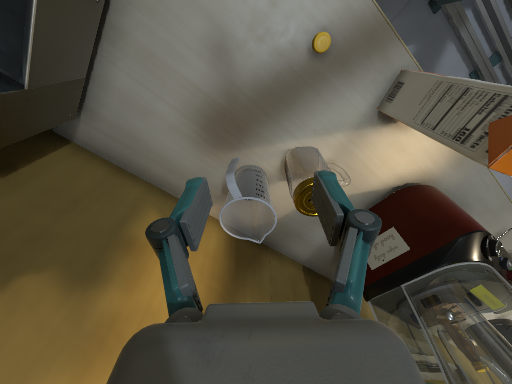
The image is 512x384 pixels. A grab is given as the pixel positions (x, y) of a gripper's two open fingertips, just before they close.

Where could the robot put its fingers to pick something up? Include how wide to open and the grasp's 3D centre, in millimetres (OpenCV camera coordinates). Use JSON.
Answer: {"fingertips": [[318, 61], [323, 22]], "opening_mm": 48, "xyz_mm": [100, -229, 310]}

